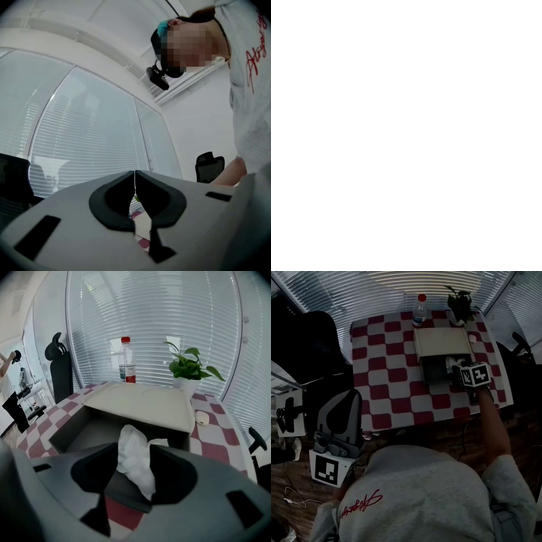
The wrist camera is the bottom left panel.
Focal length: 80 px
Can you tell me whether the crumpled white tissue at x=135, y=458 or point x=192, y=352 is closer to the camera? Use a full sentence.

In the comparison between the crumpled white tissue at x=135, y=458 and point x=192, y=352, the closer to the camera is the crumpled white tissue at x=135, y=458.

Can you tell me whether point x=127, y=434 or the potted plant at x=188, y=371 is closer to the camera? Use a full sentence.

In the comparison between point x=127, y=434 and the potted plant at x=188, y=371, the closer to the camera is point x=127, y=434.

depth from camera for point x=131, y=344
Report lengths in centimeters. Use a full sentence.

Along the camera's viewing axis, point x=131, y=344 is 37.3 cm out.

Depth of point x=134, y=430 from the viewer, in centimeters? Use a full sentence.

The estimated depth of point x=134, y=430 from the camera is 15.6 cm.

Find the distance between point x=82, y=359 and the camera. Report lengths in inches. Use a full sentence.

In this image, the depth of point x=82, y=359 is roughly 20.5 in.

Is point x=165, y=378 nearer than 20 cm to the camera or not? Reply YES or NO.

NO

